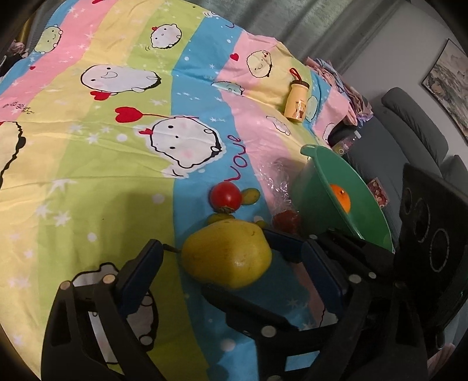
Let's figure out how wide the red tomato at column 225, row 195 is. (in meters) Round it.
Around 0.03 m, I'd say.
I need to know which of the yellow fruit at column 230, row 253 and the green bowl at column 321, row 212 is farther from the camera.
The green bowl is further.
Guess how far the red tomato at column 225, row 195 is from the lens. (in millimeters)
The red tomato at column 225, row 195 sits about 168 mm away.
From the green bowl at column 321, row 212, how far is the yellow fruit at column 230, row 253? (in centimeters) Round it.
I get 12 cm.
